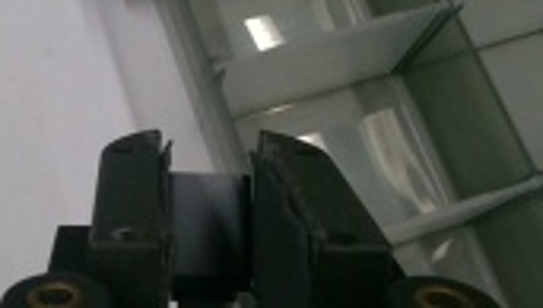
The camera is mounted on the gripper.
Question: is the black latch at <207, 271> more distant from the lens than the point at <395, 1>
Options: Yes | No
Answer: No

Question: is the point at <33, 125> more distant from the lens than the point at <182, 17>
Options: Yes | No
Answer: Yes

Question: is the point at <226, 230> more distant from the lens than the point at <391, 147>
Options: Yes | No
Answer: No

Question: Where along the depth axis is the point at <398, 43>, counting from the camera?
Options: 0.627 m | 0.194 m | 1.127 m | 0.349 m
Answer: 0.194 m

Question: Estimate how far the black latch at <207, 271> lies from the point at <33, 125> in the physical scene.
Options: 0.131 m | 0.065 m
Answer: 0.131 m

Question: From the camera, how far is the point at <300, 80>?
Options: 0.138 m | 0.195 m | 0.097 m
Answer: 0.195 m

Question: Give an estimate of the distance between the point at <300, 80> and the point at <226, 230>.
Options: 0.113 m | 0.208 m
Answer: 0.113 m

Question: Using depth, how far is the point at <391, 147> from the point at <398, 43>?
Options: 0.052 m | 0.033 m
Answer: 0.033 m

